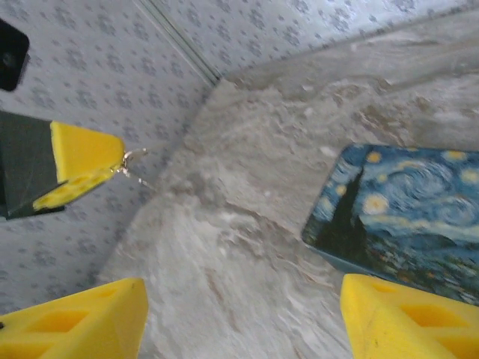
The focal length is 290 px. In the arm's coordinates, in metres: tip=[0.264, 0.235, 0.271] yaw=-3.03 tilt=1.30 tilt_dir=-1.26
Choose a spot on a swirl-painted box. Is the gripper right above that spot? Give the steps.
Swirl-painted box: pixel (394, 216)
Where the gripper would land: below the picture
Gap right in the picture ≈ 0.041 m
Gap up in the picture ≈ 0.116 m
Picture right, in the arm's axes = (cos(yaw), sin(yaw)) = (cos(-3.03), sin(-3.03)) = (-0.994, -0.111)
Picture up, in the arm's axes = (-sin(yaw), cos(yaw)) = (0.111, -0.994)
Move = gap right × picture right + gap up × picture up = 0.041 × (-0.994, -0.111) + 0.116 × (0.111, -0.994) = (-0.028, -0.120) m
Goal = tip + move = (0.264, 0.235) + (-0.028, -0.120) = (0.236, 0.115) m
Length of the move = √((-0.028)² + (-0.120)²) = 0.123 m
Lined up (within 0.02 m)? 0.123 ≥ 0.02, so no
